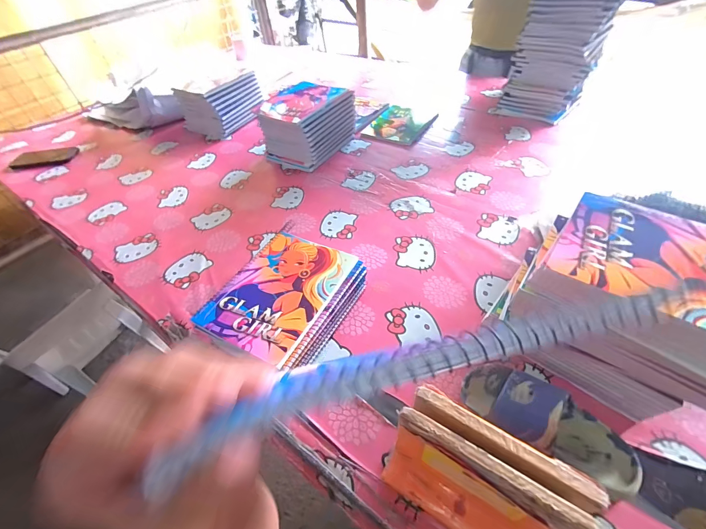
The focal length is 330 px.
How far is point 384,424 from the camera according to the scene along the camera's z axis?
0.392 m

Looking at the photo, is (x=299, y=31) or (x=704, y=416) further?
(x=299, y=31)

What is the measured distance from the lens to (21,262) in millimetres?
1298

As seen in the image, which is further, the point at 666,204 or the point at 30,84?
the point at 30,84

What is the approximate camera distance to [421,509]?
335 millimetres

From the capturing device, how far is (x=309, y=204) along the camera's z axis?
0.707 metres

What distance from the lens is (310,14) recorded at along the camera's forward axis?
1.909 metres

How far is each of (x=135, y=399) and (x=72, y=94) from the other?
5.551 feet

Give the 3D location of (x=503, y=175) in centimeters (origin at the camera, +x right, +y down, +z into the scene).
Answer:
(33.1, -19.6, 72.2)

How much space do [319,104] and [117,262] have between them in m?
0.539

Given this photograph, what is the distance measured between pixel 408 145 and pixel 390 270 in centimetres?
44.4

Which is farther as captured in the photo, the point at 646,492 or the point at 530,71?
the point at 530,71

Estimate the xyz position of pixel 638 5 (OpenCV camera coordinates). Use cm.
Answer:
(108.8, -98.6, 124.8)

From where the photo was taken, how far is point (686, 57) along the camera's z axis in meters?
1.239

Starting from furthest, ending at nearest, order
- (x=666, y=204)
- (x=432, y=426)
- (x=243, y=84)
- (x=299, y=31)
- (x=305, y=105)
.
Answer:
(x=299, y=31) > (x=243, y=84) > (x=305, y=105) > (x=666, y=204) > (x=432, y=426)

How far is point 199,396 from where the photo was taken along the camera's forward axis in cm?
10.3

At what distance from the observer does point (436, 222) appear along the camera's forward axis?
2.090 feet

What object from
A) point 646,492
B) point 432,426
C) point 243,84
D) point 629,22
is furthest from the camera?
point 629,22

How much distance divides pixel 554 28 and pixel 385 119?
0.435m

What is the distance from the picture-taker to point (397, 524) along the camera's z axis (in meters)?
0.329

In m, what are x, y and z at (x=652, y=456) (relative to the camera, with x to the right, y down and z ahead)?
(0.324, 0.208, 0.354)

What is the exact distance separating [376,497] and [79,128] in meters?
1.395

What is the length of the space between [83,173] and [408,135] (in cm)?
86.7
